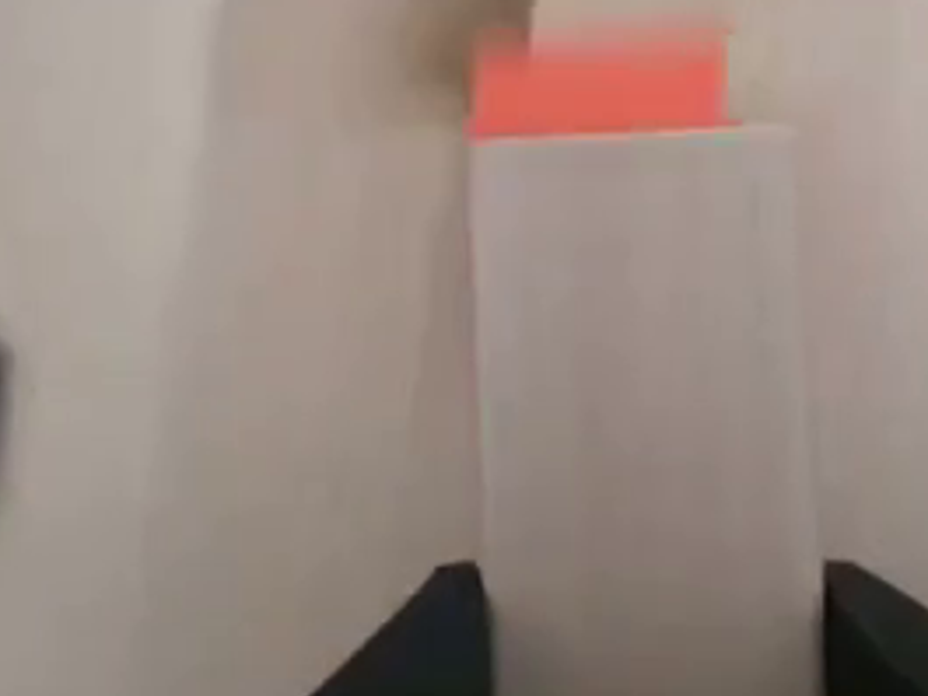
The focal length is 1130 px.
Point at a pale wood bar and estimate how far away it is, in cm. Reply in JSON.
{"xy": [646, 484], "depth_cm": 9.9}
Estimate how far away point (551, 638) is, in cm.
9.9
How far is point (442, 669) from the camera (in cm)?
8.0
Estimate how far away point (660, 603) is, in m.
0.098
